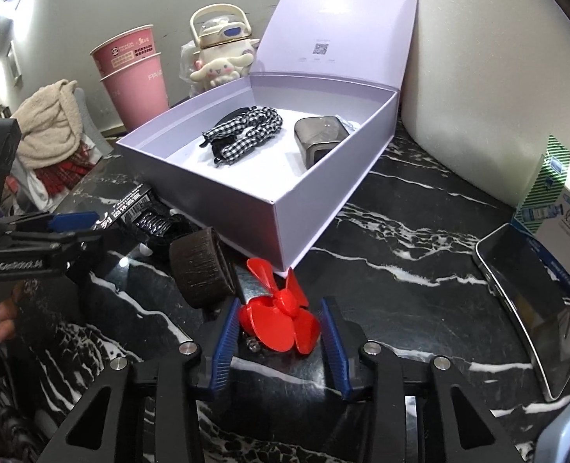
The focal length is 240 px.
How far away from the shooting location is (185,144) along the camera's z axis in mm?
278

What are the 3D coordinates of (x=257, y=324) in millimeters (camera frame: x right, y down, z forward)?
(-12, 40, 98)

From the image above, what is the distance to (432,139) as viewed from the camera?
0.691ft

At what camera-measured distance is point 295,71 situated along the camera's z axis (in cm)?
26.9

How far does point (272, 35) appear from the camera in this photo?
0.911 ft

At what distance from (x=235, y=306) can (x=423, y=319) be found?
0.105m

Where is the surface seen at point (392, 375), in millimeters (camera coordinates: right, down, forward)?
(34, 45, 61)

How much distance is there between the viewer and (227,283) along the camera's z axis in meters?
0.117

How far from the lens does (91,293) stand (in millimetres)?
147

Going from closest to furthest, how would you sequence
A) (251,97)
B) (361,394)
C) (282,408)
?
(361,394)
(282,408)
(251,97)

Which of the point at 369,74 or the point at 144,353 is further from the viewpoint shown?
the point at 369,74

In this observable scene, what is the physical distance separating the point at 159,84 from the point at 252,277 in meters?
0.269

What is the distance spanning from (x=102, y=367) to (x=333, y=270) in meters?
0.170

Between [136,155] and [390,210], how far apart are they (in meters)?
0.220

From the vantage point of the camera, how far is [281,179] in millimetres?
205

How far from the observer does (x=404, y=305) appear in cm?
12.3

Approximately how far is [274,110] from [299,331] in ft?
0.782

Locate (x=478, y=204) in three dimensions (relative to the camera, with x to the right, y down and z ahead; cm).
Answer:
(18.1, -2.7, 17.0)

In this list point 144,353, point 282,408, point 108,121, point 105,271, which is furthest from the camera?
point 108,121

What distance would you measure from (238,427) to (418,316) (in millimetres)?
114

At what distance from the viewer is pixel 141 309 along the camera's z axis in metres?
0.136

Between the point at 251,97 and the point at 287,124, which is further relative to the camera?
the point at 251,97

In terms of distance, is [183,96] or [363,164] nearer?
[363,164]
